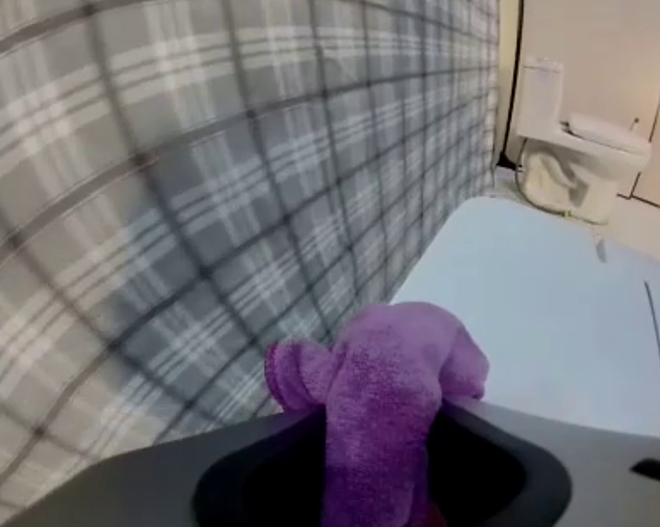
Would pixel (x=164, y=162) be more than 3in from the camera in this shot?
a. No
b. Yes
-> b. Yes
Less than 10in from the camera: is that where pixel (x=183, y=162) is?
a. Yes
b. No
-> a. Yes
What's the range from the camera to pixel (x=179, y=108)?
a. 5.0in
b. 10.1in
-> a. 5.0in
